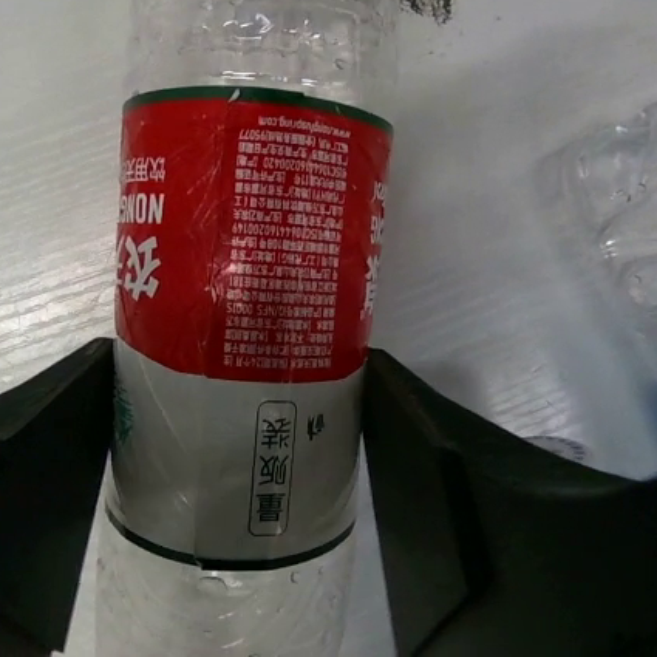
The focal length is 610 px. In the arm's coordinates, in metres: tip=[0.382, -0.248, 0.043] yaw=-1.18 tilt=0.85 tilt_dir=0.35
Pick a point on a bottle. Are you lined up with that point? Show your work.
Bottle: at (255, 146)
Where the gripper would land if lowered straight down: (236, 359)
Gap right in the picture ≈ 0.004 m
Gap up in the picture ≈ 0.044 m
Picture right, in the arm's axes = (cos(yaw), sin(yaw)) = (cos(-1.18), sin(-1.18)) = (0.381, -0.925)
Picture up, in the arm's axes = (-sin(yaw), cos(yaw)) = (0.925, 0.381)
Move = gap right × picture right + gap up × picture up = 0.004 × (0.381, -0.925) + 0.044 × (0.925, 0.381) = (0.042, 0.013) m
Goal = tip + move = (0.382, -0.248) + (0.042, 0.013) = (0.424, -0.235) m
Distance to move = √(0.042² + 0.013²) = 0.044 m
Lined up (within 0.02 m)? 0.044 ≥ 0.02, so no
